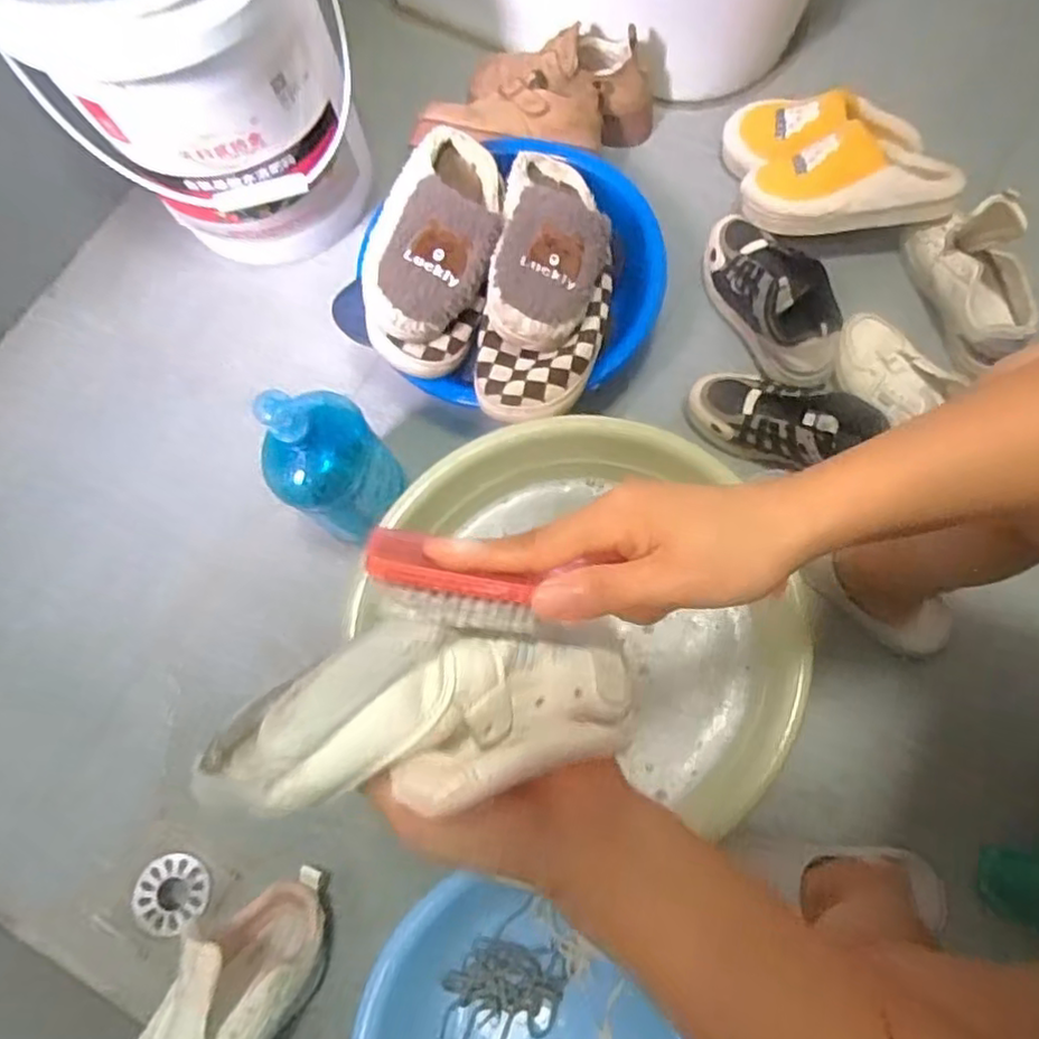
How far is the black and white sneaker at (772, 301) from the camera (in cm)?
83.7
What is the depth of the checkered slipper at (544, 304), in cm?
72.7
